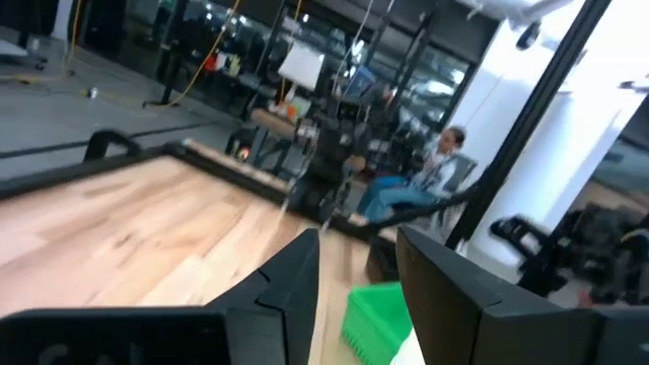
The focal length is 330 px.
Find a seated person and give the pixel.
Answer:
(436, 166)

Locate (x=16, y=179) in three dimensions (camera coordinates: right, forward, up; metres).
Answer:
(-0.425, 0.445, 0.008)

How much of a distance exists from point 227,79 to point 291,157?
188.4cm

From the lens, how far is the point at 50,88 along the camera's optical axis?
3338mm

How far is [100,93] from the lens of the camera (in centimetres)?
389.7

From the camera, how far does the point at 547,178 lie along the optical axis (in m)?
4.092

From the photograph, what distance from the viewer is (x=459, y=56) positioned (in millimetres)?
4569

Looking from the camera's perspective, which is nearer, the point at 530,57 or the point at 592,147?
the point at 592,147

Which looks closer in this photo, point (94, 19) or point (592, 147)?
point (592, 147)

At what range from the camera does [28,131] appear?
2389 millimetres

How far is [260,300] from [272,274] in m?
0.011

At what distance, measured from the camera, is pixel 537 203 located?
412.8 cm

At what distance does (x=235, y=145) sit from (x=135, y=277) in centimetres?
266.4

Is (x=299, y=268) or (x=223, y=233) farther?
(x=223, y=233)

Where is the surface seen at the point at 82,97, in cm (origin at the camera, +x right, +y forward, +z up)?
(-265.8, 352.2, 95.3)

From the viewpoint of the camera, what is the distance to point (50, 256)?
36.5 cm

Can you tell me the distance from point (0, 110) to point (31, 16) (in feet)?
6.787

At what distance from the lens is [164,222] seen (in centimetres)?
52.6
